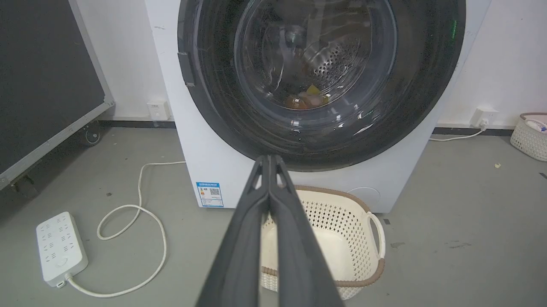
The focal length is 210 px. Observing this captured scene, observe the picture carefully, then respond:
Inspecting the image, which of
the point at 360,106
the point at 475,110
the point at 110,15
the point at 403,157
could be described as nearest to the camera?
the point at 360,106

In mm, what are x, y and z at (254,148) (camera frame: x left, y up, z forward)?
(42, 1, 486)

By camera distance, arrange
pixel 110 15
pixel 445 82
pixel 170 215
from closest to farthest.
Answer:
pixel 445 82 < pixel 170 215 < pixel 110 15

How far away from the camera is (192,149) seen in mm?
540

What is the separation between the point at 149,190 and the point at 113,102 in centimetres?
62.5

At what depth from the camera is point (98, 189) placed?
2.585ft

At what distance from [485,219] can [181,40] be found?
102.5 cm

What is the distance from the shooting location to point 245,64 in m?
0.438

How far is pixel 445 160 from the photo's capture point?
0.921 metres

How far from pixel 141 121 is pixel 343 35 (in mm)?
1146

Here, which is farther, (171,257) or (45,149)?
(45,149)

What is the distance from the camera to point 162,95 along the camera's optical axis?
41.56 inches

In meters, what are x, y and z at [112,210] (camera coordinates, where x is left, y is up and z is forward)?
(0.552, -0.215, 0.703)

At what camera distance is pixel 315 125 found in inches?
19.51

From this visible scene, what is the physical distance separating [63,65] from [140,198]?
24.99 inches

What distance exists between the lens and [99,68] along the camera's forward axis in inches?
38.29

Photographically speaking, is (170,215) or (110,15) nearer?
(170,215)

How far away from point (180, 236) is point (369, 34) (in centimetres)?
70.6

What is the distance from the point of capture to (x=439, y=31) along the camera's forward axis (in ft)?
1.100

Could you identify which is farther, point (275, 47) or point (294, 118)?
point (294, 118)

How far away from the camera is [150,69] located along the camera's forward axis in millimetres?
982

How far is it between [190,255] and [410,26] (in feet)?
2.376

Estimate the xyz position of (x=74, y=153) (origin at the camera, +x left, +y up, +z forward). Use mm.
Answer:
(959, -23, 978)
